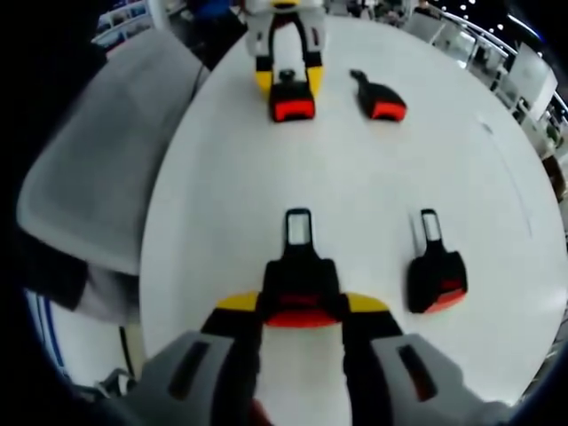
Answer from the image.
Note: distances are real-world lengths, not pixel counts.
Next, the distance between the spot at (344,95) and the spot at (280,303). 278 mm.
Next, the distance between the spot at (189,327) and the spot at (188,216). 106 mm.
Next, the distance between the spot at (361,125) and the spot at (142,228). 294 mm.
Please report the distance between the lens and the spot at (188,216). 166 mm.
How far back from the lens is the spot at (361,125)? 202 mm.
